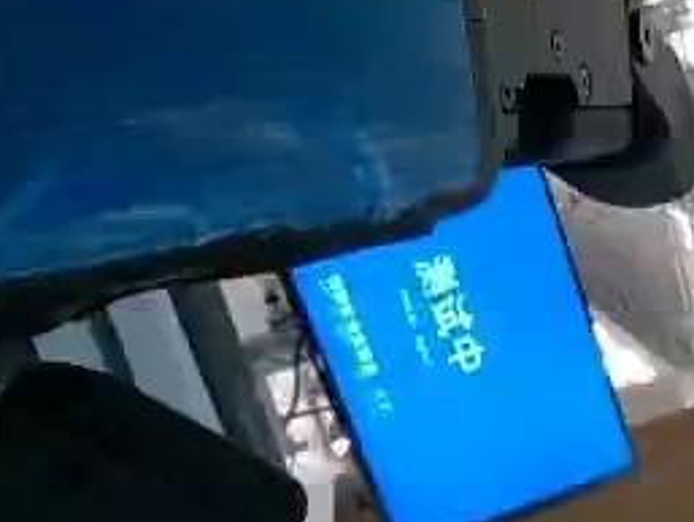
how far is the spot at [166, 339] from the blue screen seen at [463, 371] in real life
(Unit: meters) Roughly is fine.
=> 0.4 metres
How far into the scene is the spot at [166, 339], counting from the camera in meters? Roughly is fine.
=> 1.2 metres
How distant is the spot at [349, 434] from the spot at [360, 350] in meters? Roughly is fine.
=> 0.1 metres
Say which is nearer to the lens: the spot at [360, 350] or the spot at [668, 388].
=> the spot at [360, 350]
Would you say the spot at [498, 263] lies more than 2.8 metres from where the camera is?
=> no
